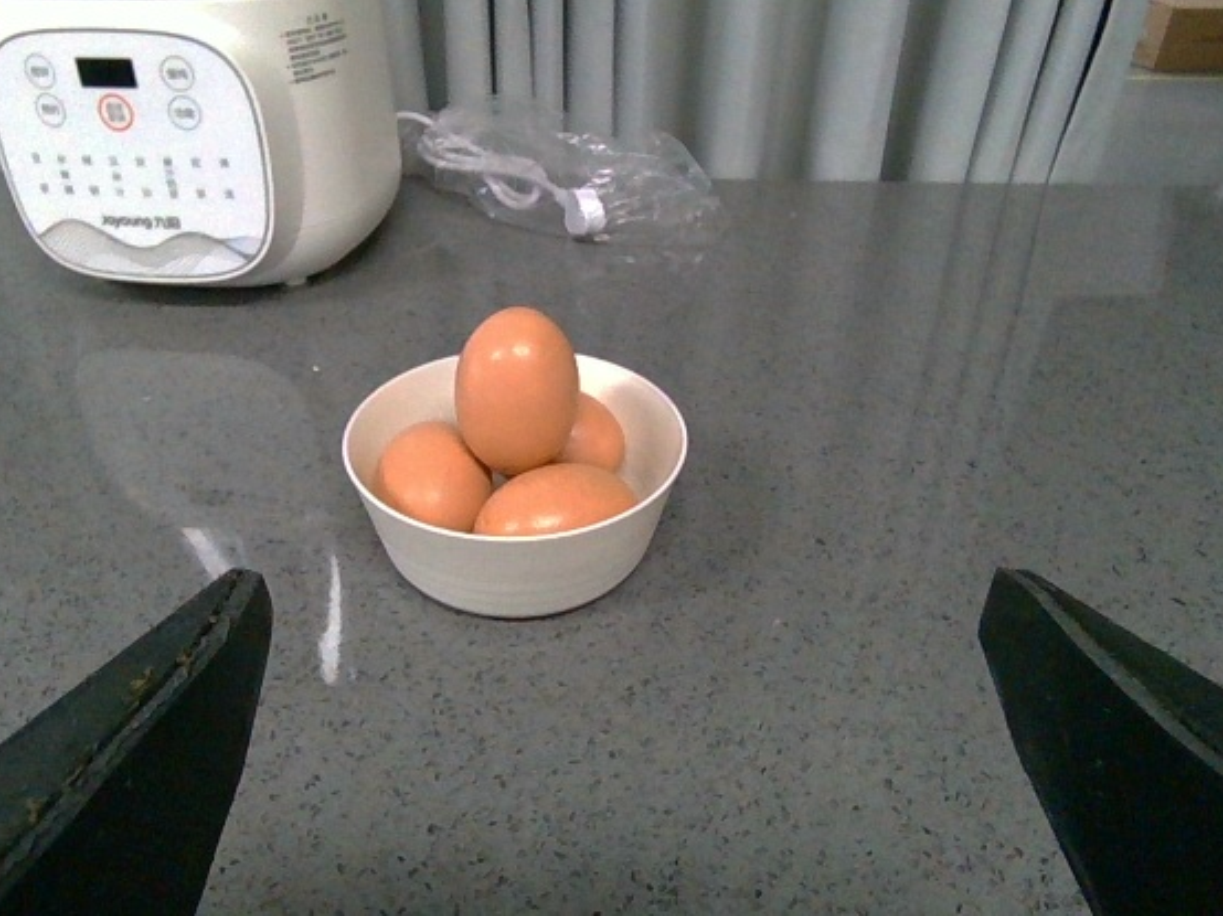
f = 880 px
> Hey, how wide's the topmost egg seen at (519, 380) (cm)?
Roughly 4.2 centimeters.
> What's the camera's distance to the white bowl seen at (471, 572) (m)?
Maybe 0.275 meters.
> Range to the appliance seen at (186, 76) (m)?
Looks like 0.429 meters.
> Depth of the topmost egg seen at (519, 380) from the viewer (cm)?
Close to 28.8 centimeters.
